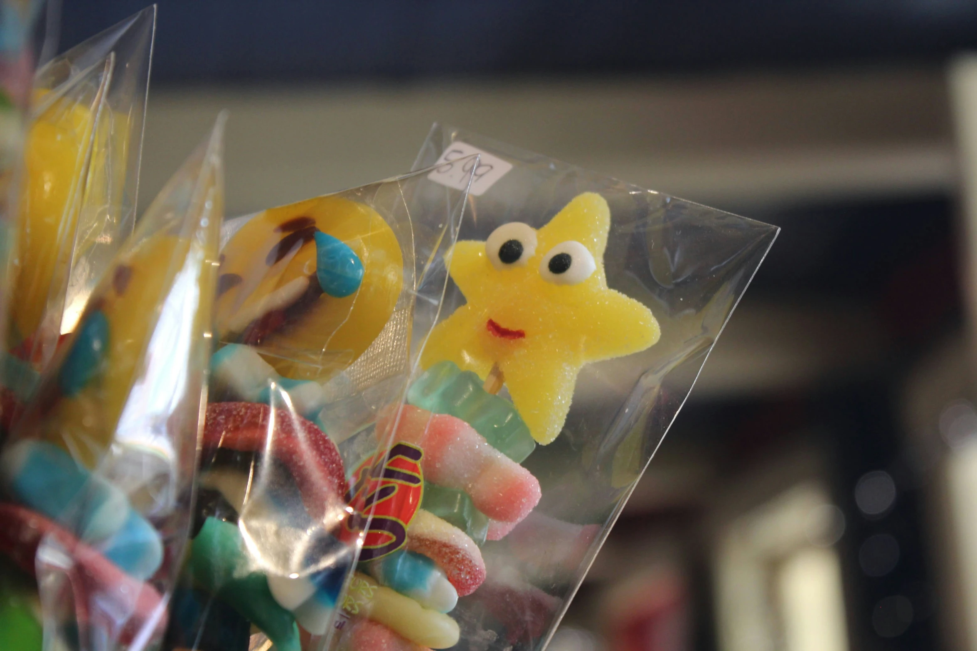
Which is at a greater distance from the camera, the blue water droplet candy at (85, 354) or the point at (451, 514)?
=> That's the point at (451, 514).
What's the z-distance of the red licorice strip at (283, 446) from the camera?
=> The camera is 0.218 m from the red licorice strip at (283, 446).
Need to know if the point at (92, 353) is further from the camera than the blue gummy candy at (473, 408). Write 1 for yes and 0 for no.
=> 0
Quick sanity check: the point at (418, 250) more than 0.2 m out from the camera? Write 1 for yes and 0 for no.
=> 1
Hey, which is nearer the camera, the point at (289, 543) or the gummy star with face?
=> The point at (289, 543), by the look of it.
